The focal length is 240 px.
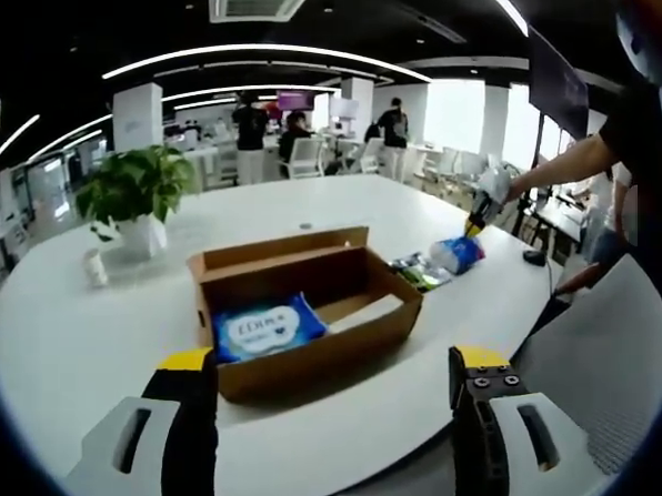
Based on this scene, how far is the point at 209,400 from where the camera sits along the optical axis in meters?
0.068

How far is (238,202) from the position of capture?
0.894 metres

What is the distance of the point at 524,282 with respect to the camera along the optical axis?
471mm

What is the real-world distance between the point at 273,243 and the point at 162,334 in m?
0.300

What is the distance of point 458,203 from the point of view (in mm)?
3546

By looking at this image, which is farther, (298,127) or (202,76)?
(202,76)

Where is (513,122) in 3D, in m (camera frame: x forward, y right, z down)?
(3.182, 3.695, -2.555)

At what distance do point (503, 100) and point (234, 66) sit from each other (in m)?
6.126

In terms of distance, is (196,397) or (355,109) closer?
(196,397)

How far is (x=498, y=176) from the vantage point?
1.317 feet

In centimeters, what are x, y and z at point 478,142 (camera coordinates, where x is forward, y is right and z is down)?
(409.4, 324.5, -233.8)

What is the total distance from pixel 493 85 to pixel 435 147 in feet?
7.377

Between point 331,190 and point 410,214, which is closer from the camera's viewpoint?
point 410,214

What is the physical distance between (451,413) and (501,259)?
1.717 feet

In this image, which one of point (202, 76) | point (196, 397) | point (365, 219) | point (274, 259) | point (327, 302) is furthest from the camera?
point (202, 76)

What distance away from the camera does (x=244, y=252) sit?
0.476 m

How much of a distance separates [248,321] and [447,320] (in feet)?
1.133

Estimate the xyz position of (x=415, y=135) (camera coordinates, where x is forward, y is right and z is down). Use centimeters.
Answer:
(549.1, 225.2, -298.8)

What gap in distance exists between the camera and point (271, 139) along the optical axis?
332.2 cm

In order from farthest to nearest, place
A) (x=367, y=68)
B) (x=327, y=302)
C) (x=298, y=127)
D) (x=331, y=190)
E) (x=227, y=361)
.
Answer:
(x=367, y=68) → (x=298, y=127) → (x=331, y=190) → (x=327, y=302) → (x=227, y=361)

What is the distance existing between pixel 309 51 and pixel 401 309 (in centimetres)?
490.3

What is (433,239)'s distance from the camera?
0.666 m

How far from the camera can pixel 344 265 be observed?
415 mm
